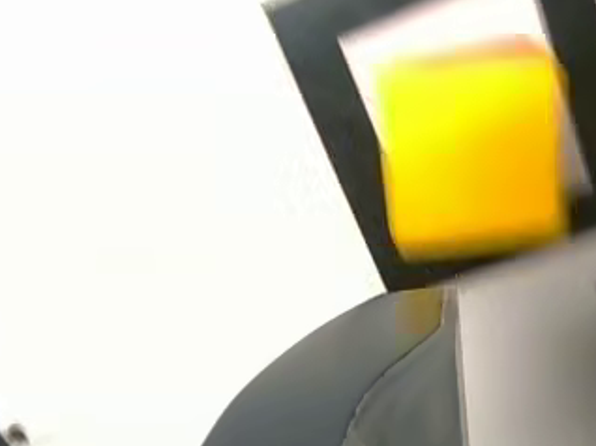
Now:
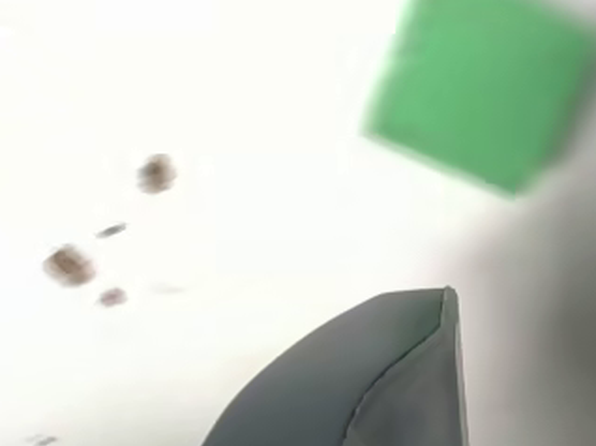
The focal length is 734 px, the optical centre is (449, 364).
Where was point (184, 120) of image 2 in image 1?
out of view
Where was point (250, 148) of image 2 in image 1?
out of view
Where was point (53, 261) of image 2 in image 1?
out of view
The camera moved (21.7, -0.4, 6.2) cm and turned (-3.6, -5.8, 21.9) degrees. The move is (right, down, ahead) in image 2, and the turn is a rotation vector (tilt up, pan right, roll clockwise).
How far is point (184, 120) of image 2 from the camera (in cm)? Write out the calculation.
In image 1: out of view, so can't triangulate
Depth by eye ≈ 19.7 cm
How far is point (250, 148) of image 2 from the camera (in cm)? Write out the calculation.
In image 1: out of view, so can't triangulate
Depth by eye ≈ 20.2 cm
